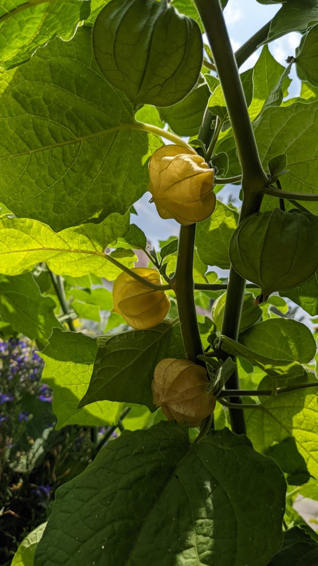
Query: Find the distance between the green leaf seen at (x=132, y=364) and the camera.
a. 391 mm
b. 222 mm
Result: a
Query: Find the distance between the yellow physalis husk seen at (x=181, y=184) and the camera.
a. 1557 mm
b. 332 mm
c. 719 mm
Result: b
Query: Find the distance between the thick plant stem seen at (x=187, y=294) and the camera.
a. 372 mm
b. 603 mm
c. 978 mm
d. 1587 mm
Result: a
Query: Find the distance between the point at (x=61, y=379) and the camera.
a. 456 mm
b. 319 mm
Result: a
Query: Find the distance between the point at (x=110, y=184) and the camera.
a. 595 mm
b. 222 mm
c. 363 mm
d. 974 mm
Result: c
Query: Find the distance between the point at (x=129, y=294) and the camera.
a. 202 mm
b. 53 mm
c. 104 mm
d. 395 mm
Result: d
